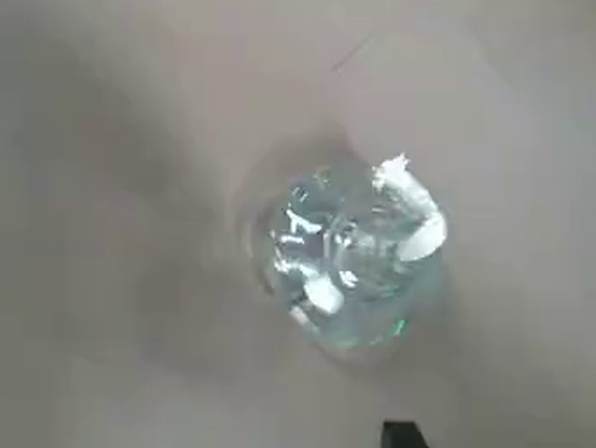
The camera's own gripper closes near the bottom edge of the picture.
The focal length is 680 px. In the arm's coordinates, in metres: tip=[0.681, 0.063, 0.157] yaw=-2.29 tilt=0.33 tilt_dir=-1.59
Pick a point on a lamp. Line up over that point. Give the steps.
Lamp: pixel (357, 245)
Spot straight below the gripper: (122, 351)
Gap right in the picture ≈ 0.093 m
Gap up in the picture ≈ 0.047 m
Picture right, in the arm's axes = (cos(yaw), sin(yaw)) = (cos(-2.29), sin(-2.29)) = (-0.659, -0.752)
Picture up, in the arm's axes = (-sin(yaw), cos(yaw)) = (0.752, -0.659)
Move = gap right · picture right + gap up · picture up = 0.093 · (-0.659, -0.752) + 0.047 · (0.752, -0.659) = (-0.026, -0.101) m
New position = tip + move = (0.681, 0.063) + (-0.026, -0.101) = (0.655, -0.038) m
Distance to move = √((-0.026)² + (-0.101)²) = 0.104 m
Lined up before the move (within 0.02 m)? 0.104 ≥ 0.02, so no
